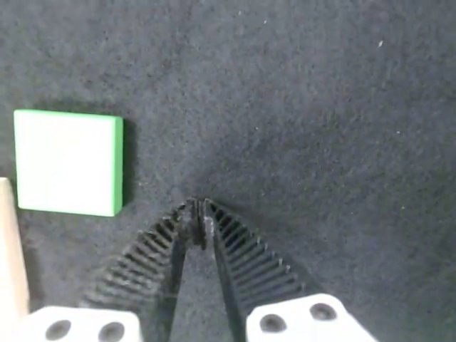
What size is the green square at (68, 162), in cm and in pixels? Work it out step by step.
Real size ~ 3.7 cm
Endpoints: (16, 162), (122, 162)
Apparent size = 122 - 16 = 106 px
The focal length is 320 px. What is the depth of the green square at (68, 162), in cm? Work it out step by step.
Depth = focal length * real size / apparent size = 320 * 3.7 / 106 = 11.2 cm
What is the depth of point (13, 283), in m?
0.131
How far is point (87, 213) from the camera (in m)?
0.117
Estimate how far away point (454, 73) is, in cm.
11.1
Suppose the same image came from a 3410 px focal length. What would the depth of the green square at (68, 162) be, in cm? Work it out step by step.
Depth = focal length * real size / apparent size = 3410 * 3.7 / 106 = 119.0 cm
